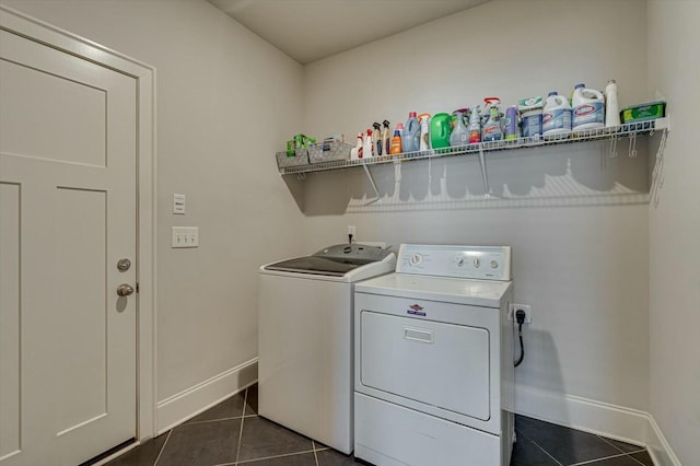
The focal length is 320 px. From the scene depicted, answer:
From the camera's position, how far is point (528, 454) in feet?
5.44

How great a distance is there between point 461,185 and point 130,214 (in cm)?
200

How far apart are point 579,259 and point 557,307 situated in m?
0.31

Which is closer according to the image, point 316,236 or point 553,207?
point 553,207

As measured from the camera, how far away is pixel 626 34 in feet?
5.69

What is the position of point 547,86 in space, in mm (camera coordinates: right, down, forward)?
(1171, -866, 1920)

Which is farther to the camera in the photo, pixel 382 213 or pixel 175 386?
pixel 382 213

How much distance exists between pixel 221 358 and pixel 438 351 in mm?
1542

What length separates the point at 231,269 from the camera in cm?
228

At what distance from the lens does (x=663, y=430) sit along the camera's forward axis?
59.5 inches

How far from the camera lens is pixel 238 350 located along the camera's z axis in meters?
2.35

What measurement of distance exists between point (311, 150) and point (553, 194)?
164 centimetres

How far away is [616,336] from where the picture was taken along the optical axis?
5.82 ft

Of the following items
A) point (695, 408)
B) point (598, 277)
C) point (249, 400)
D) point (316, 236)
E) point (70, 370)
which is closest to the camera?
point (695, 408)

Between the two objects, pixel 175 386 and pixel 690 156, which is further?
pixel 175 386

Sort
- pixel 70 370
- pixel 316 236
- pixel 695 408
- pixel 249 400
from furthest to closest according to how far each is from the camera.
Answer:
pixel 316 236 > pixel 249 400 > pixel 70 370 > pixel 695 408

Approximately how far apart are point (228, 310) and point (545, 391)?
2088 millimetres

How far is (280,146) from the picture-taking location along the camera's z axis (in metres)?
2.71

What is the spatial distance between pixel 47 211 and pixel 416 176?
6.83ft

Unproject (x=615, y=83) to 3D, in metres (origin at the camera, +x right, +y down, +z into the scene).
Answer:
(1.35, -0.76, 1.64)

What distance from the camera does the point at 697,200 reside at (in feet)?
3.83

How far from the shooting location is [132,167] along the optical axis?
1.73 meters

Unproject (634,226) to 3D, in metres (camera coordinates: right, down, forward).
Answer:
(1.52, -0.03, 1.73)
